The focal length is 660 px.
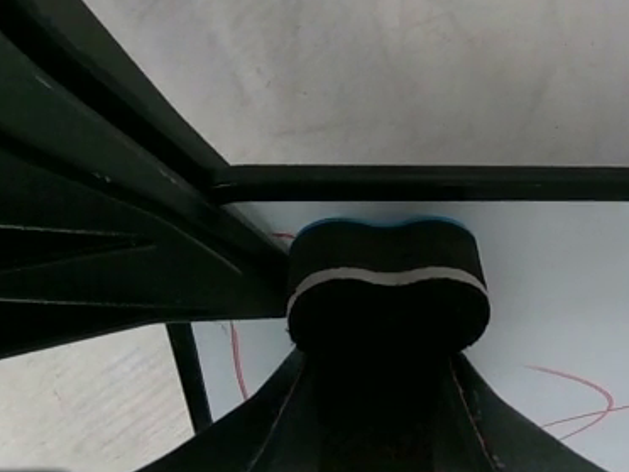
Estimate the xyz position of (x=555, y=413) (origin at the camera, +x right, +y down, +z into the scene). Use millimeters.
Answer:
(70, 52, 183)

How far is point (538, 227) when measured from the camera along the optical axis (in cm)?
13.5

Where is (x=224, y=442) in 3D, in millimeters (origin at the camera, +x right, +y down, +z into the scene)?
(-12, 28, 88)

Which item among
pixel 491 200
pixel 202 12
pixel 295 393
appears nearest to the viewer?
pixel 295 393

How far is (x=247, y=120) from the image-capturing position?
0.896ft

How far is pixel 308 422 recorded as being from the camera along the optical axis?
113mm

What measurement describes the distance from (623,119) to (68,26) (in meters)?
0.241

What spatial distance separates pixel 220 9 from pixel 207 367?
162 millimetres

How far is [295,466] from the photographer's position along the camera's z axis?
9.5cm

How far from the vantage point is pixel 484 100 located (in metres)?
0.275

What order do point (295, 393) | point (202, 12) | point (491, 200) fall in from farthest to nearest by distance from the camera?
1. point (202, 12)
2. point (491, 200)
3. point (295, 393)

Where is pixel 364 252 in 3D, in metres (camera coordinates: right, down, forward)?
(0.010, 0.003, 0.127)

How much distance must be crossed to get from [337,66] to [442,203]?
0.507 ft

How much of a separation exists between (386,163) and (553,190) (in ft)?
0.491

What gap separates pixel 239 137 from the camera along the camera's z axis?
0.899 feet

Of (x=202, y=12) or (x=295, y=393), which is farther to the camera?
(x=202, y=12)

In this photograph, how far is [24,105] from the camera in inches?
3.75

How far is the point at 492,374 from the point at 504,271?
4.0 centimetres

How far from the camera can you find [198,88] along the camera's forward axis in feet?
0.891

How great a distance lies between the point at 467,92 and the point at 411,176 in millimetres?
160

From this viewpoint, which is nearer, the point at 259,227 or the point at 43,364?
the point at 259,227

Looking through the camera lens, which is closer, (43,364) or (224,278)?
(224,278)

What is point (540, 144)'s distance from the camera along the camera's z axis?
27.7cm
